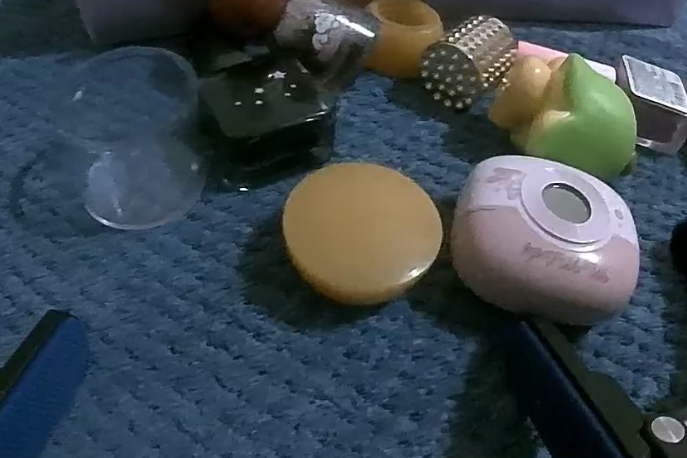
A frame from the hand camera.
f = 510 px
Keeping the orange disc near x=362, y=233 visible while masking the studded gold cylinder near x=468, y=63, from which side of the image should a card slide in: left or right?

Right

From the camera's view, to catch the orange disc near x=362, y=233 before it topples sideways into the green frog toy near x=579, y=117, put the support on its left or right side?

Right

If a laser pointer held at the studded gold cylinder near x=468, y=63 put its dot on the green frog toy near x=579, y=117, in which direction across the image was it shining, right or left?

Right

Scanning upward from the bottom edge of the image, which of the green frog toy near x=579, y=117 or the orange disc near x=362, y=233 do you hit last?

The green frog toy

